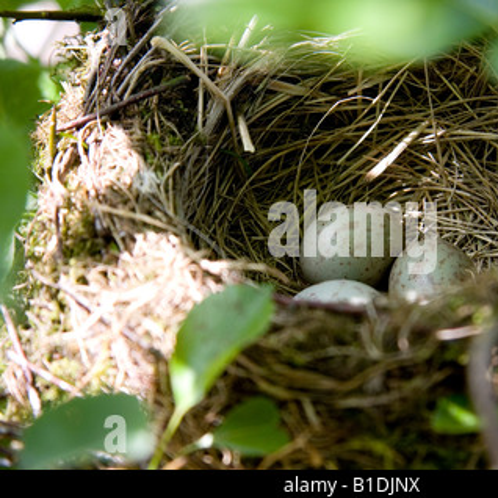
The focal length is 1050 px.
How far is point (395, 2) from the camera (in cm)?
15.0
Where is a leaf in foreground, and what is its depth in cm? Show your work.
Pixel: (88, 433)
Endpoints: (24, 447), (149, 422)
Size in pixels = √((149 - 24)² + (447 - 422)²) = 127 px
True size ≈ 2.8 cm
Distance = focal length · true size / size in pixels = 1050 · 2.8 / 127 = 23.1 cm
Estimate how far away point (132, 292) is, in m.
0.28
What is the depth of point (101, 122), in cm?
33.7
